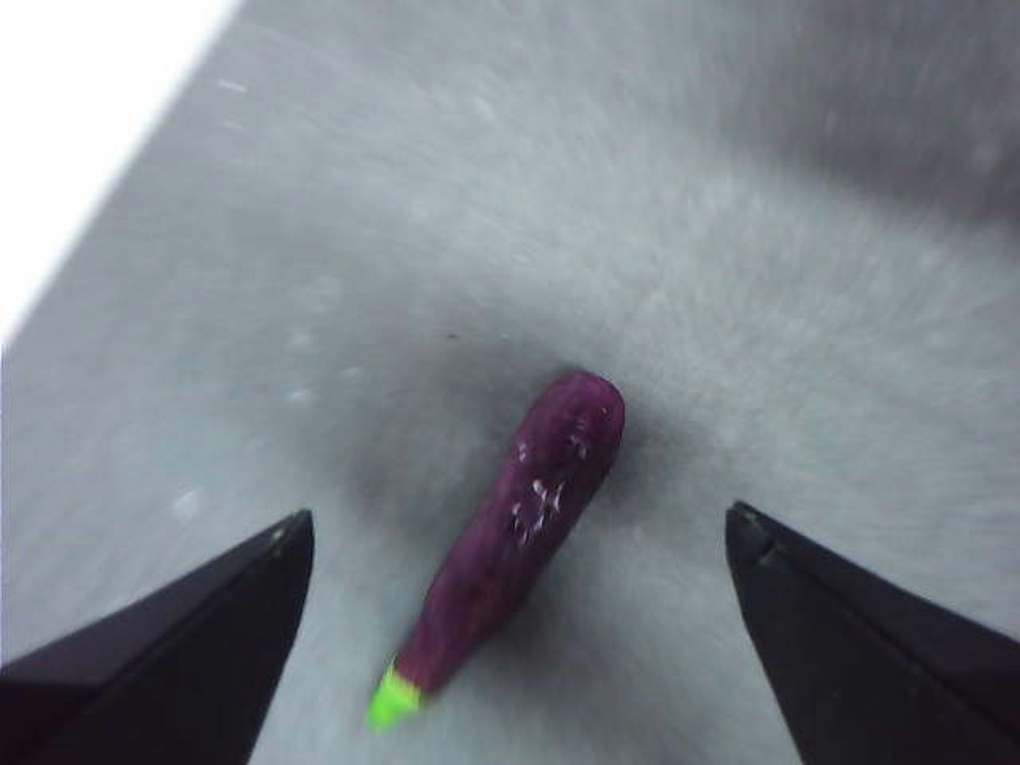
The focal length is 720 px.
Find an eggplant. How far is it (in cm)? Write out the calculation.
Location: (526, 520)
Edges: (460, 535), (536, 579)
Size in the image = sqrt((536 - 460)**2 + (579 - 535)**2) = 88 px
Real size ~ 3.6 cm
Distance from the camera = focal length * real size / size in the image = 720 * 3.6 / 88 = 29.5 cm
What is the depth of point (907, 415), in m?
0.28
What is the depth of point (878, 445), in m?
0.28
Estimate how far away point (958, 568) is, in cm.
26.4
